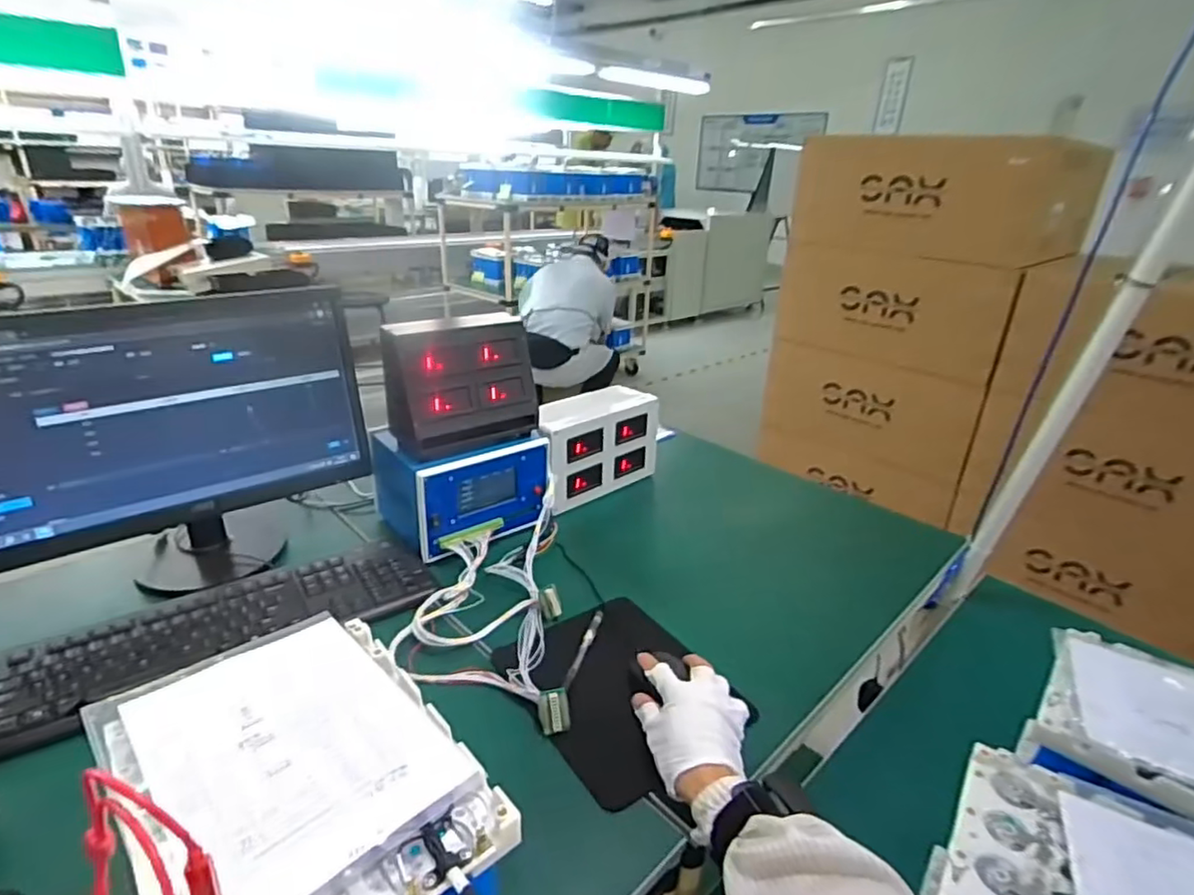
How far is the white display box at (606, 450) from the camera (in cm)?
107.0
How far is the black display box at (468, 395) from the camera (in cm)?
88.0
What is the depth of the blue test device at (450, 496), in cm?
94.7
